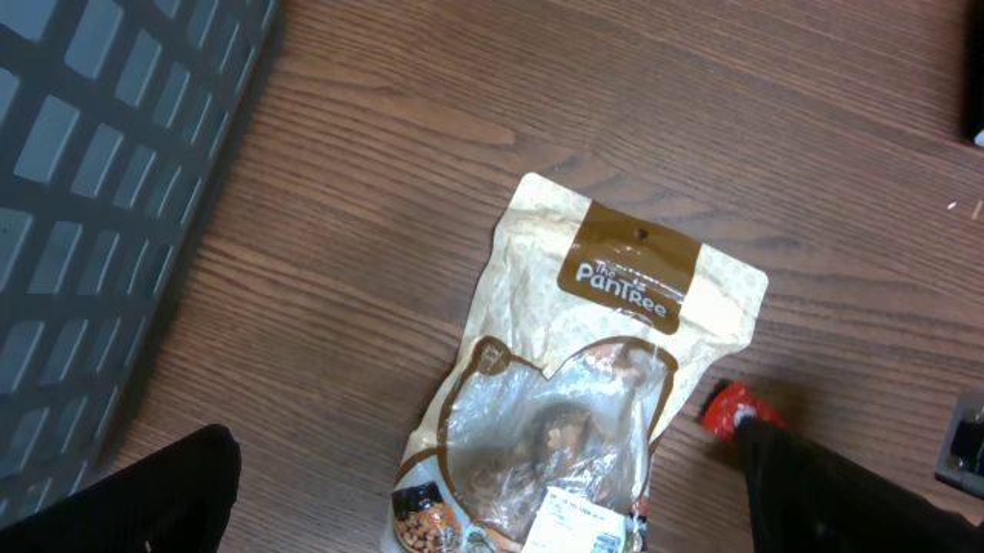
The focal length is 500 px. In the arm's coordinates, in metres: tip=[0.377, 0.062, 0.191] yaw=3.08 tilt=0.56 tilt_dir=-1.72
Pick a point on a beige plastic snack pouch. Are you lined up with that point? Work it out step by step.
Beige plastic snack pouch: at (612, 304)
Going straight down, the gripper lands at: (473, 372)
Gap right in the picture ≈ 0.074 m
Gap up in the picture ≈ 0.038 m
Picture right, in the arm's axes = (cos(yaw), sin(yaw)) = (cos(3.08), sin(3.08)) = (-0.998, 0.062)
Picture up, in the arm's axes = (-sin(yaw), cos(yaw)) = (-0.062, -0.998)
Move = gap right * picture right + gap up * picture up = 0.074 * (-0.998, 0.062) + 0.038 * (-0.062, -0.998) = (-0.076, -0.033) m
Goal = tip + move = (0.377, 0.062) + (-0.076, -0.033) = (0.301, 0.029) m
Distance to move = sqrt((-0.076)^2 + (-0.033)^2) = 0.083 m
Lined up (within 0.02 m)? 0.083 >= 0.02, so no
